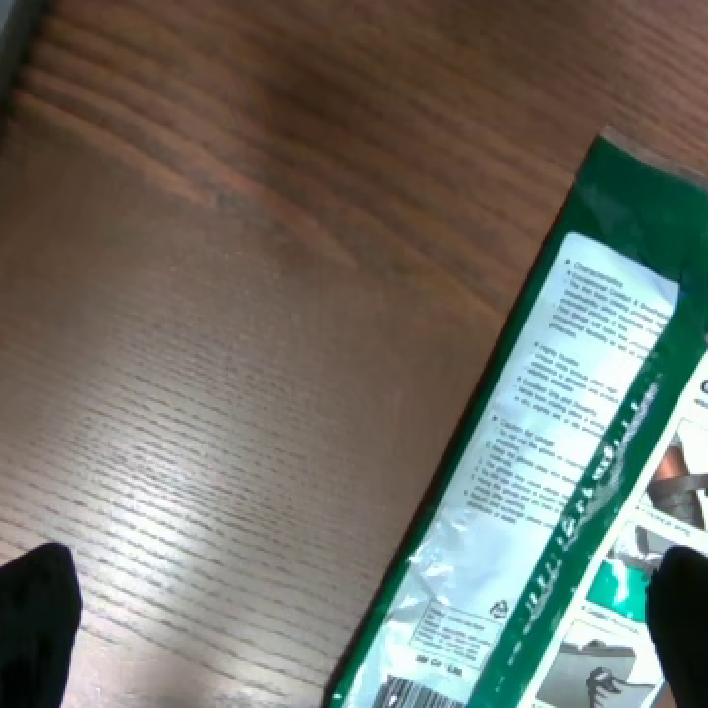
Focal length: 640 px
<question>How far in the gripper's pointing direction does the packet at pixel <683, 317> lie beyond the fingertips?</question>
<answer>6.5 in</answer>
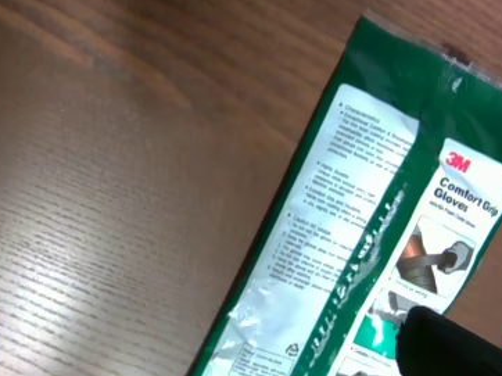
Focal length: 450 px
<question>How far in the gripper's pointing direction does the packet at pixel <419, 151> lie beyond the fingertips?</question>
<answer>6.4 in</answer>
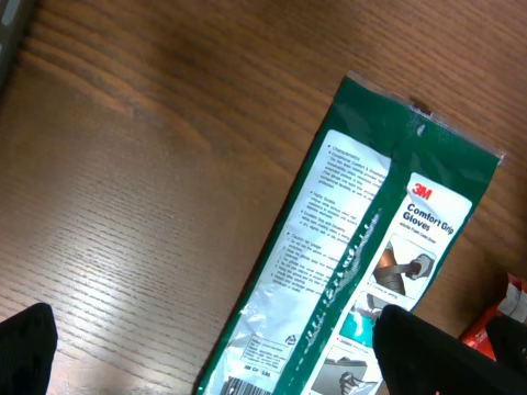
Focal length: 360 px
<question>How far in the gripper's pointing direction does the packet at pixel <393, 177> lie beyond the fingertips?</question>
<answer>6.5 in</answer>
